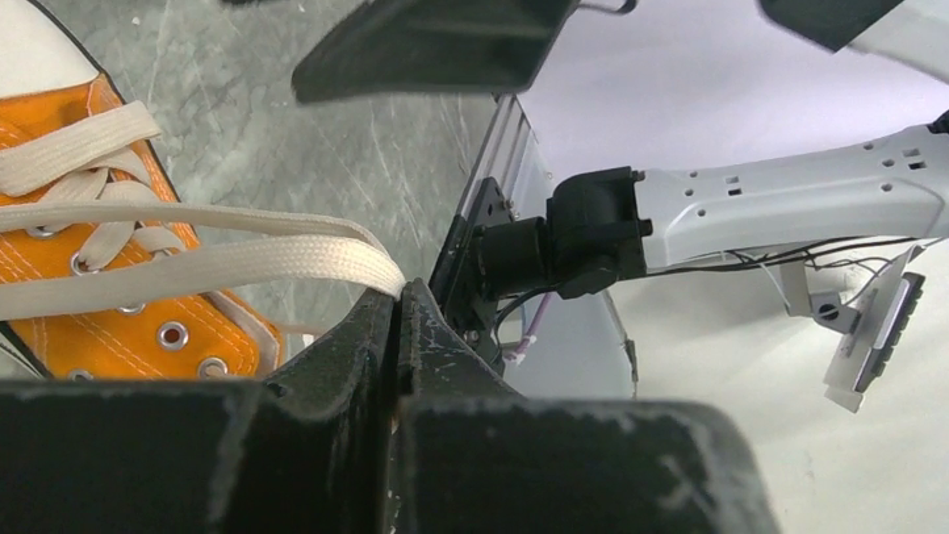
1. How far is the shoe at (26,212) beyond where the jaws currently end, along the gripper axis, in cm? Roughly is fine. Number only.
2
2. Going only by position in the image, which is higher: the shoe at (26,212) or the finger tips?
the shoe at (26,212)
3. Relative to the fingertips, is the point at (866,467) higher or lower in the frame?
lower
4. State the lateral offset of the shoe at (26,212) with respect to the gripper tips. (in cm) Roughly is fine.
left: 11
